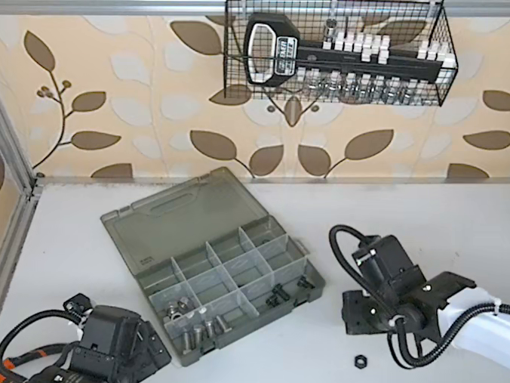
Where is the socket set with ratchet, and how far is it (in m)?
(339, 64), 0.852 m
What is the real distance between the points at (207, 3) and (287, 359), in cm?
61.6
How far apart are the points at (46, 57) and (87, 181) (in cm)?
29.7
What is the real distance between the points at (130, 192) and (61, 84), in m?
0.26
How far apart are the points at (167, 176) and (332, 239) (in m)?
0.62
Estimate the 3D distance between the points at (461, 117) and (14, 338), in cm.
92.0
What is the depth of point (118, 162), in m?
1.24
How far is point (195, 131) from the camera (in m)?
1.17
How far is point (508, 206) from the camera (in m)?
1.19
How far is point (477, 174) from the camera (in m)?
1.25
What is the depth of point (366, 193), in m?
1.21
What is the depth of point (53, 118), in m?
1.14
